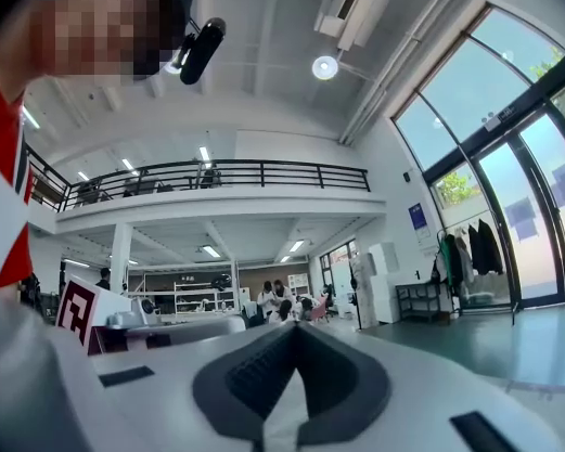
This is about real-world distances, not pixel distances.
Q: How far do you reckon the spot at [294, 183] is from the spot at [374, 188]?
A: Around 2.05 m
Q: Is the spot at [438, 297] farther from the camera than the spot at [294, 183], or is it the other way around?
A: The spot at [294, 183]
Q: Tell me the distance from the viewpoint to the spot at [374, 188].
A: Around 3.68 m
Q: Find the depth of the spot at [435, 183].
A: Around 2.35 m
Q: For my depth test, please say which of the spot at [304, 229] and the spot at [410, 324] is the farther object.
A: The spot at [304, 229]
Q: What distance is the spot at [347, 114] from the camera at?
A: Around 4.36 m
